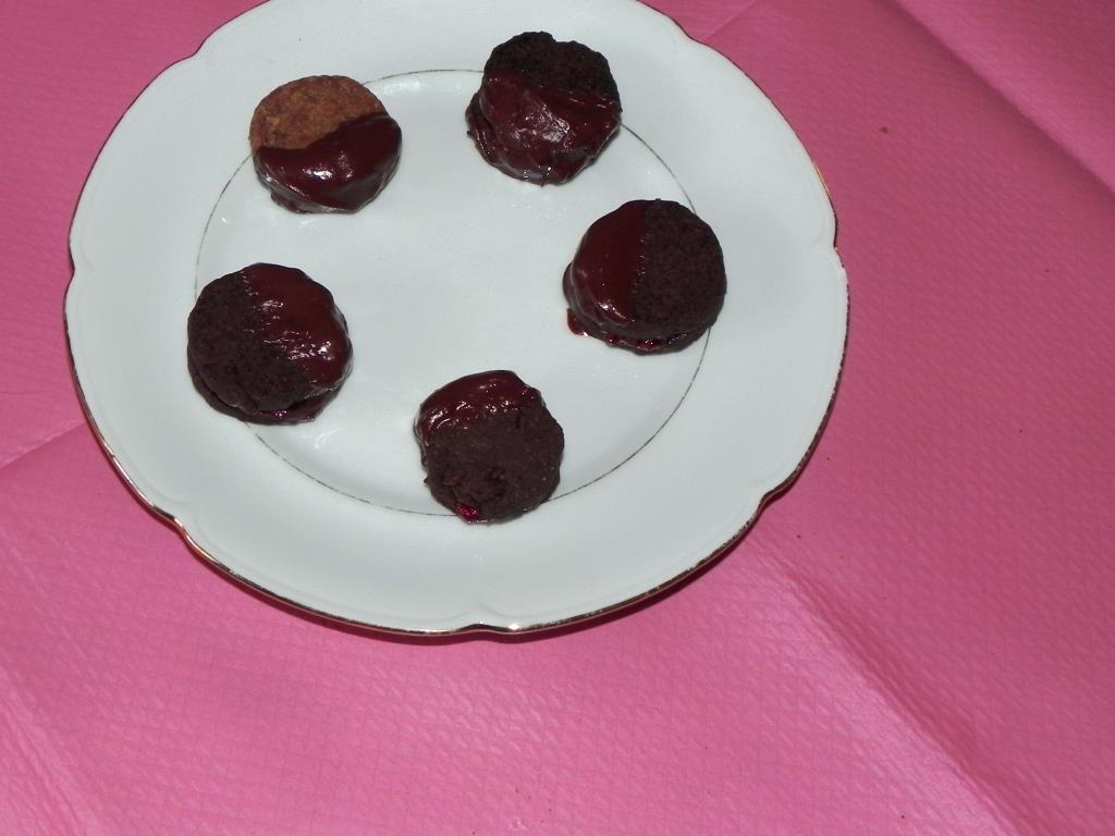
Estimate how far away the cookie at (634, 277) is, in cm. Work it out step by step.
Edge pixels: (562, 281), (727, 281)
Actual size ≈ 5.3 cm
Apparent size = 727 − 562 = 165 px
Focal length ≈ 1320 px
Depth = focal length × actual size / apparent size = 1320 × 5.3 / 165 = 42.4 cm
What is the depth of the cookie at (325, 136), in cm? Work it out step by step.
Edge pixels: (249, 141), (402, 141)
Actual size ≈ 5.1 cm
Apparent size = 402 − 249 = 153 px
Depth = focal length × actual size / apparent size = 1320 × 5.1 / 153 = 44.0 cm
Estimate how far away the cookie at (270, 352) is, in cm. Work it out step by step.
Edge pixels: (187, 342), (351, 342)
Actual size ≈ 5.0 cm
Apparent size = 351 − 187 = 164 px
Depth = focal length × actual size / apparent size = 1320 × 5.0 / 164 = 40.2 cm
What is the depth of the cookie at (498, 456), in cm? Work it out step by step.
Edge pixels: (488, 370), (488, 524)
Actual size ≈ 4.6 cm
Apparent size = 524 − 370 = 154 px
Depth = focal length × actual size / apparent size = 1320 × 4.6 / 154 = 39.4 cm
